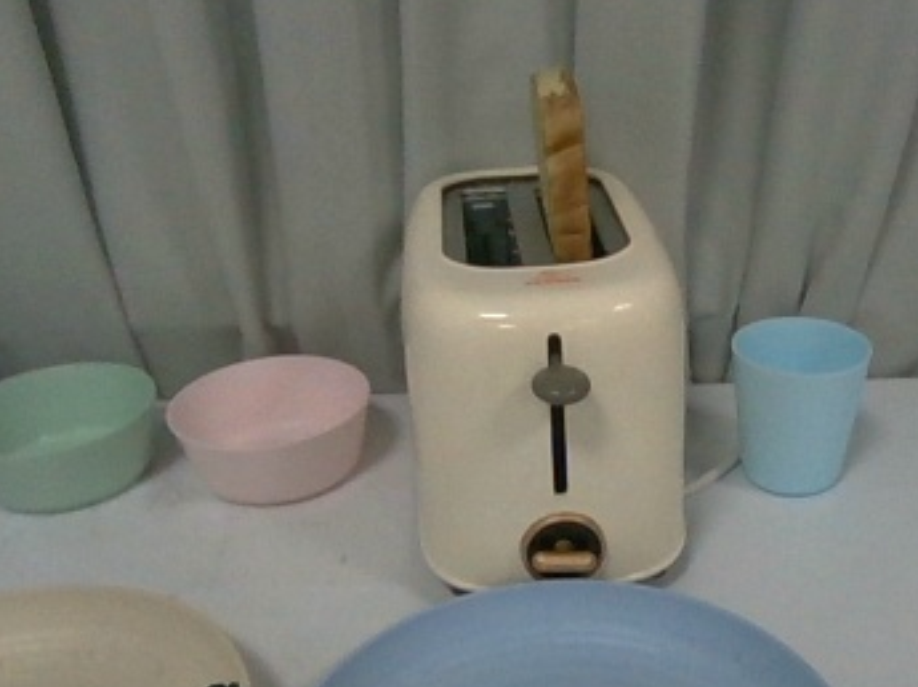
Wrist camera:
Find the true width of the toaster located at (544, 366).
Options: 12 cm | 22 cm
12 cm
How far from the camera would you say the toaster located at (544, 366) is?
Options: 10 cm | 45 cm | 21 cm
45 cm
